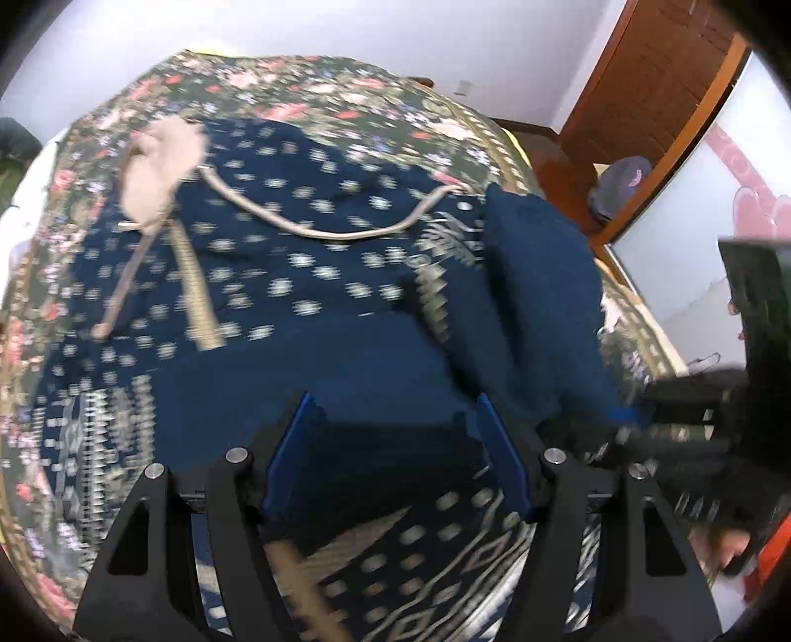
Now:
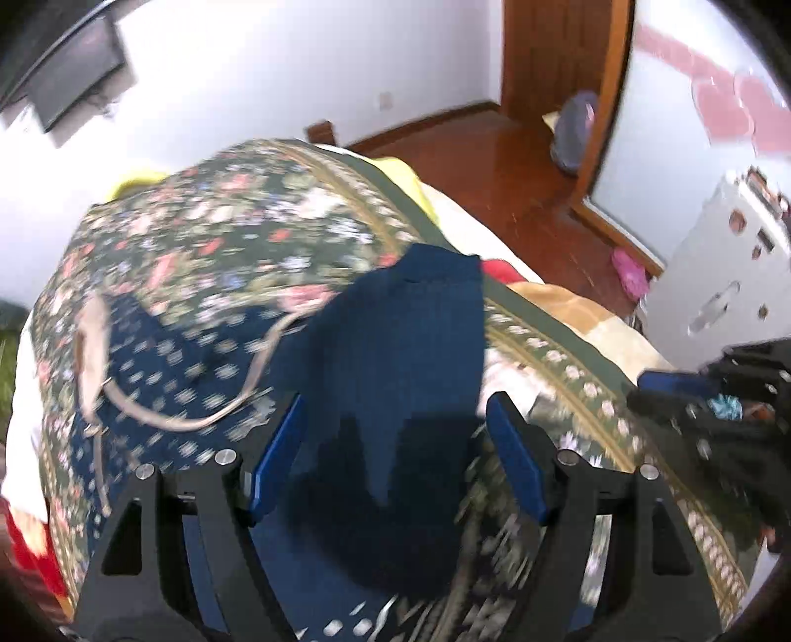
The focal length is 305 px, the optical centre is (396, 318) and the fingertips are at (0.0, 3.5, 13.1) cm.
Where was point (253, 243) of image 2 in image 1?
[394, 130]
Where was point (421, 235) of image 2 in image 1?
[532, 191]
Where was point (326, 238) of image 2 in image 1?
[463, 155]
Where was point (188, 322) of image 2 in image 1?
[342, 150]
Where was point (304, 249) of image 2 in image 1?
[445, 153]
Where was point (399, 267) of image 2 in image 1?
[525, 200]
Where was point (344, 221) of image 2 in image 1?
[479, 151]
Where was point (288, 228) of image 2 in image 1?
[427, 134]
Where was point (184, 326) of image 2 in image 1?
[339, 150]
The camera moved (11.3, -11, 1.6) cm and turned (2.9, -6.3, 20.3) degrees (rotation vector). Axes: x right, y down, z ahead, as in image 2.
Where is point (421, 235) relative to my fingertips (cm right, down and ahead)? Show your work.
Same point in image 1: (532, 191)
Lens distortion: too large to triangulate
Depth ≈ 30.0 cm
Right of the camera ≈ 2.6 cm
Down from the camera ≈ -8.4 cm
Offset = (right, down, depth) - fingertips = (2.6, -8.4, 30.0) - (0.0, 3.5, 13.1) = (2.6, -11.9, 16.9) cm
Between the fingers? no
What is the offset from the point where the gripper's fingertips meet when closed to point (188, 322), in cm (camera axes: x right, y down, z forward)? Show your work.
Same point in image 1: (342, 150)
Lens distortion: too large to triangulate
Depth ≈ 22.6 cm
Right of the camera ≈ -18.6 cm
Down from the camera ≈ 0.4 cm
Offset = (right, down, depth) - fingertips = (-18.6, 0.4, 22.6) - (0.0, 3.5, 13.1) = (-18.6, -3.1, 9.5) cm
Between the fingers? no
